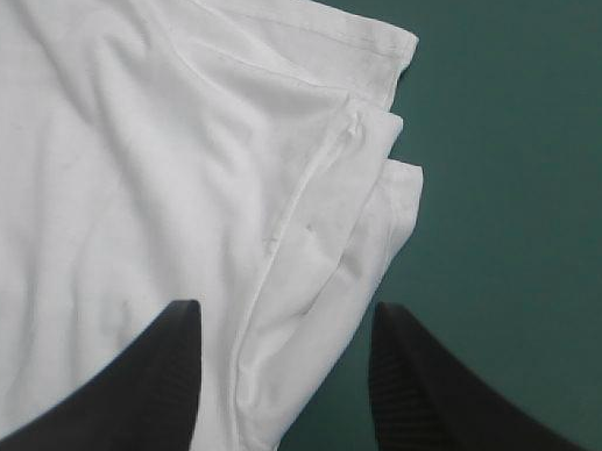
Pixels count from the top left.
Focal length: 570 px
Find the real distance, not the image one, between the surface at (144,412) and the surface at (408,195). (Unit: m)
0.292
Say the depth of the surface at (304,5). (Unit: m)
0.392
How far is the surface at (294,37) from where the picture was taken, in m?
0.384
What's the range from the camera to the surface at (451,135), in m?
0.366
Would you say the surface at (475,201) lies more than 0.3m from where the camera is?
yes
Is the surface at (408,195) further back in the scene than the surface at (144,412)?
yes
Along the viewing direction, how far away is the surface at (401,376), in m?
0.099
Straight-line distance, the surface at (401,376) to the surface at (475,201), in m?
0.274
